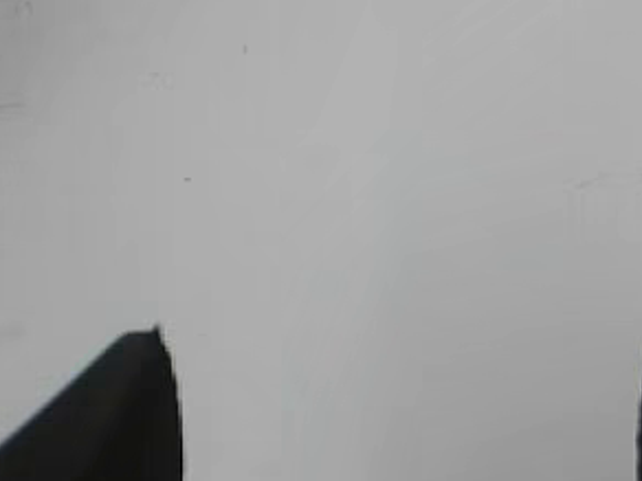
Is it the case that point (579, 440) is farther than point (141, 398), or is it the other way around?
point (579, 440)

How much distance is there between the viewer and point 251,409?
1.164ft

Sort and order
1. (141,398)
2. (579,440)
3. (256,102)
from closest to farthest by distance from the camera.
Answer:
(141,398) → (579,440) → (256,102)

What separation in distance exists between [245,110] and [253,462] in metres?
0.14

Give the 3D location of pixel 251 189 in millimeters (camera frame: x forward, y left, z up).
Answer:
(397, 25, 19)

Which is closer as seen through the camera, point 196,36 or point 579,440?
point 579,440

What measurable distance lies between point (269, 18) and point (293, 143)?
6.3 centimetres

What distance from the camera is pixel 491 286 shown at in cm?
36.6

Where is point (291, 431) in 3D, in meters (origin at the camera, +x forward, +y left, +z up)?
(0.349, 0.009, -0.061)

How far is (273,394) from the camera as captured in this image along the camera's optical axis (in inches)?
14.03

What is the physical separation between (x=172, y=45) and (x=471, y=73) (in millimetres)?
120

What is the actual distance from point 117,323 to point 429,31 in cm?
16.5

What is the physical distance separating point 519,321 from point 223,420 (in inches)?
4.02

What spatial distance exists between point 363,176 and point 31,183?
0.12 m

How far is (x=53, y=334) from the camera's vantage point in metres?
0.38

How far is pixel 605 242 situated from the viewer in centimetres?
36.9

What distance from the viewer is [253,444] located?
34.9 cm

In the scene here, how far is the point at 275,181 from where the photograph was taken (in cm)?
39.7

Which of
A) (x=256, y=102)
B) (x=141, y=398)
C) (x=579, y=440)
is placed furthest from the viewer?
(x=256, y=102)

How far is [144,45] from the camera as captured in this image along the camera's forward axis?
43.7 centimetres

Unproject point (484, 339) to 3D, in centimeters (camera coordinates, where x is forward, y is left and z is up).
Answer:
(35.7, -5.4, -3.3)

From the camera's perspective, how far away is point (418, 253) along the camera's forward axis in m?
0.38
